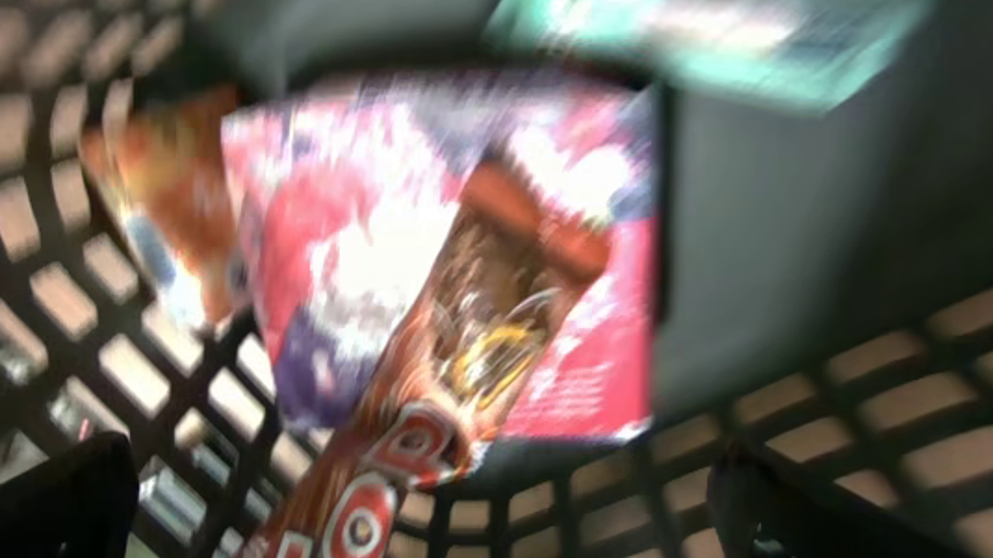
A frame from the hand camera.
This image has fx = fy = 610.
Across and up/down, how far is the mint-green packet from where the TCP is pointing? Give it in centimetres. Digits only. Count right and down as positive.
[+9.2, -6.1]

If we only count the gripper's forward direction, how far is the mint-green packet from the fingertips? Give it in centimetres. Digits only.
9.8

